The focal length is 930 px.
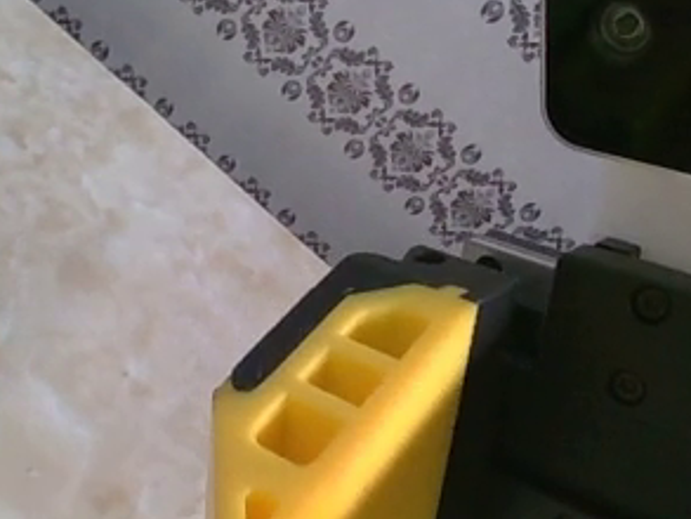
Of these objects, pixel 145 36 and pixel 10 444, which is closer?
pixel 10 444

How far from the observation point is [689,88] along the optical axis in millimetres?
135

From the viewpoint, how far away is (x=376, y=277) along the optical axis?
152 mm

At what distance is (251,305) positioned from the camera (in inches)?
21.75

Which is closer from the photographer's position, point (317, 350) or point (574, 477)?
point (317, 350)

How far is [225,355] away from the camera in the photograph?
0.51 m

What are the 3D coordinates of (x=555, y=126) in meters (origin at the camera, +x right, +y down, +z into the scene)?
(0.033, -0.021, 0.150)

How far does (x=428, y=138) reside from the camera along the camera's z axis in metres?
0.65

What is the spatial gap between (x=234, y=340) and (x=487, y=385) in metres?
0.38

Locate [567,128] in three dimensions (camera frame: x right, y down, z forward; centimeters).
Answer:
(3.4, -2.0, 14.9)

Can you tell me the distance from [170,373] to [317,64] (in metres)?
0.26

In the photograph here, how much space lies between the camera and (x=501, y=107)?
62.8 centimetres

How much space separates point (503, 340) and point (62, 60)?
1.582 feet

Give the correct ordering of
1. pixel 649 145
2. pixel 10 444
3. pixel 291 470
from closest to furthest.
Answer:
pixel 291 470 < pixel 649 145 < pixel 10 444

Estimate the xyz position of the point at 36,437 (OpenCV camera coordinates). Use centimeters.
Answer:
(-13.5, 7.8, 39.5)

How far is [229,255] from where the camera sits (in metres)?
0.57

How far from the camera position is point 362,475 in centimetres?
12.6

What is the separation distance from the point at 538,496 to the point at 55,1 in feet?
1.94

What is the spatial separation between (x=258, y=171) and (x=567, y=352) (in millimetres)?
542

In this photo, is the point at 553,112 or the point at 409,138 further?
the point at 409,138

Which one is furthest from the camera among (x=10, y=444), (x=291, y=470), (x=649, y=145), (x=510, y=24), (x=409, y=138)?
(x=409, y=138)

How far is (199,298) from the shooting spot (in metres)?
0.53

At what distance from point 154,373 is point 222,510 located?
0.36 m
